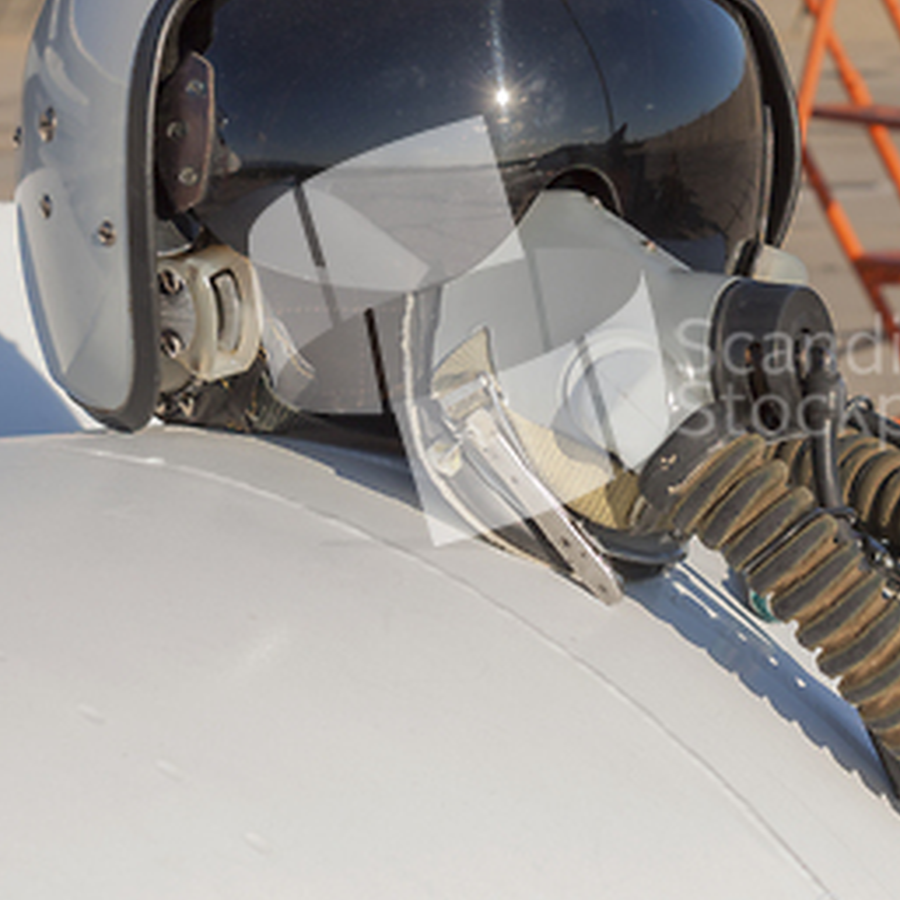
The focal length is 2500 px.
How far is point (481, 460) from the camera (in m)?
0.84
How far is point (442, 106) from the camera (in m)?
0.90
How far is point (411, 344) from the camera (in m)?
0.89
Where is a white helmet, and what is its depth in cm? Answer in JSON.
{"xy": [376, 47], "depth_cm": 89.9}
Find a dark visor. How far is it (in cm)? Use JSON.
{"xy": [488, 71], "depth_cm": 90.0}
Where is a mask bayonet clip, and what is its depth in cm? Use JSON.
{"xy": [523, 481], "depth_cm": 83.3}
